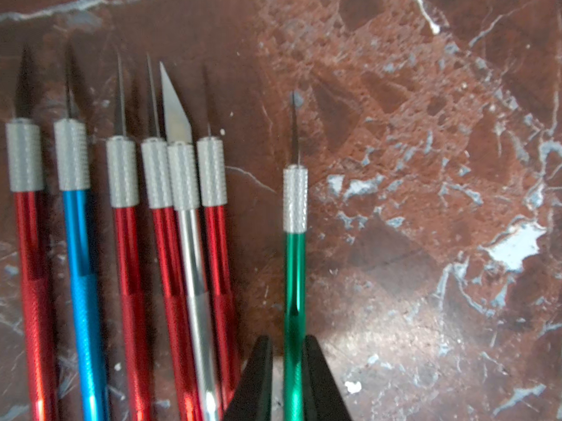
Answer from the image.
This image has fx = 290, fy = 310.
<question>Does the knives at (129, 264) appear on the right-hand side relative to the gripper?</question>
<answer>No.</answer>
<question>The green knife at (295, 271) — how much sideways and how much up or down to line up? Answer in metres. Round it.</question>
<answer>Right by 0.00 m, up by 0.02 m.</answer>
